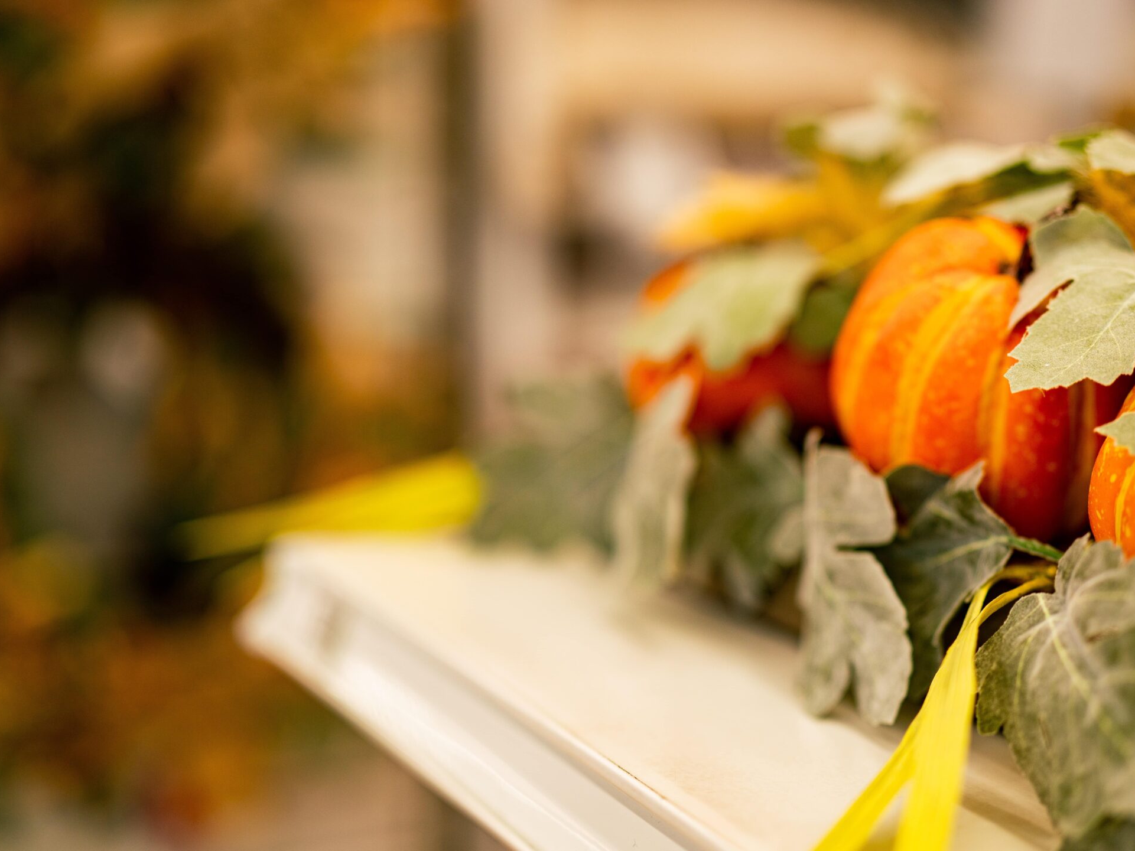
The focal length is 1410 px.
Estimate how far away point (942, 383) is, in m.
0.349
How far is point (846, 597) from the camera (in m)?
0.347
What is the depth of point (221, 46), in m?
0.706
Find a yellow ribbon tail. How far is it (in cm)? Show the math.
Position in the image: (350, 506)
Endpoints: (184, 540), (480, 482)
Size in pixels = √((480 − 184)² + (540 − 482)²) = 302 px
Real size ≈ 11.3 cm
Distance from the camera = focal length × real size ÷ size in pixels = 1410 × 11.3 ÷ 302 = 52.8 cm
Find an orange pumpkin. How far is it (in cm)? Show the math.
Position in the image: (962, 381)
Endpoints: (881, 260), (1069, 532)
Size in pixels = √((1069 − 881)² + (532 − 260)²) = 331 px
Real size ≈ 8.2 cm
Distance from the camera = focal length × real size ÷ size in pixels = 1410 × 8.2 ÷ 331 = 34.9 cm
